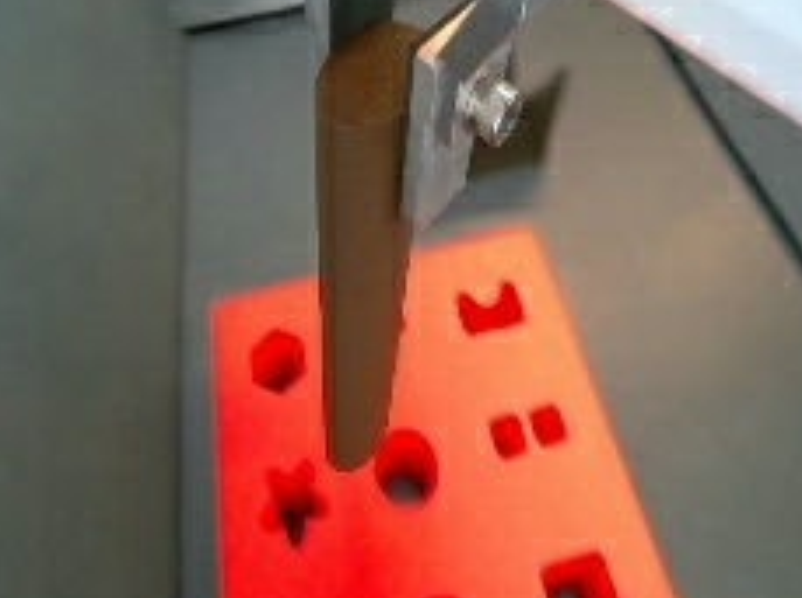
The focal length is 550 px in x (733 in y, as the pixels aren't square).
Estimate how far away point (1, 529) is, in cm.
27.1
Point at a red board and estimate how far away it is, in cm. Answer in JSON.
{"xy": [523, 550], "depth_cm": 29.0}
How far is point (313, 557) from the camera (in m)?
0.292
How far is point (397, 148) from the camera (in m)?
0.129
